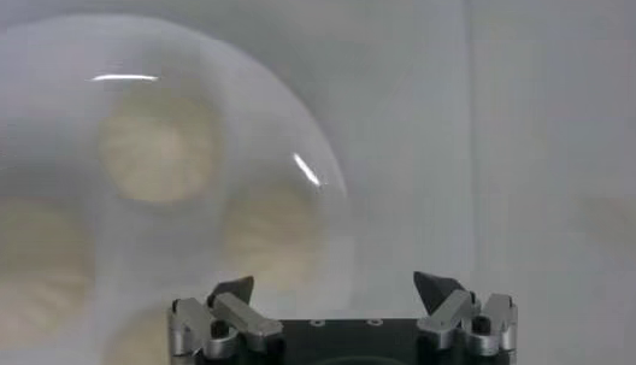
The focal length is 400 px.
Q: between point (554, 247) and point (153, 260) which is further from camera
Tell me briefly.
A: Point (554, 247), I'd say.
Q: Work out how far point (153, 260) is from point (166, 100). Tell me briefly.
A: Best guess: 4.5in.
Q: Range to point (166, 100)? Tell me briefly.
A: Depth: 11.2in.
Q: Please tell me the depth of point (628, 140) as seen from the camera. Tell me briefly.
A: Maybe 14.3in.
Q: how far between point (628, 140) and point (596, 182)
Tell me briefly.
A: Straight line: 1.8in.
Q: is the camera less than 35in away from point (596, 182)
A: Yep.
